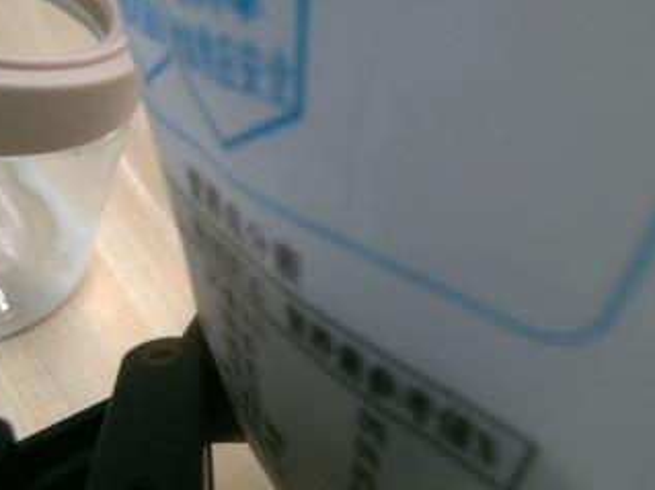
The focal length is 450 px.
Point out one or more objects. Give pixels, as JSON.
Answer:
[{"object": "packet", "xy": [479, 203]}]

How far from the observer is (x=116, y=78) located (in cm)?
8.8

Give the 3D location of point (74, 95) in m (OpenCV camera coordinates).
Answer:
(-0.046, -0.027, 0.081)

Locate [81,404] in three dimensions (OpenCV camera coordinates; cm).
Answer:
(-7.2, 4.7, 13.1)

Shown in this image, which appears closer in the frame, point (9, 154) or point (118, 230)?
point (9, 154)

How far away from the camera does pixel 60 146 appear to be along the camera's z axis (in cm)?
8.8

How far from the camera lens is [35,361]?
5.20 inches

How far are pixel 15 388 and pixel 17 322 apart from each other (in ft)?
0.062

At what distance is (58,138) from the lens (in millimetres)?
86

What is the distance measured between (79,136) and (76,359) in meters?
0.080

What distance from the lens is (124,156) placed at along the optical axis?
7.90 inches

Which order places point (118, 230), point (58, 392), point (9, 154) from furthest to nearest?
point (118, 230) → point (58, 392) → point (9, 154)

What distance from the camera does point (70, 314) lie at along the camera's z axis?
0.146 meters

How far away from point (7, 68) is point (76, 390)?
9.7 centimetres

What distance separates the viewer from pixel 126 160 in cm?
20.0

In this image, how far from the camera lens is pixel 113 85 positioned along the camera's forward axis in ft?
0.288

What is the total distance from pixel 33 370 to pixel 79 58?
0.310ft
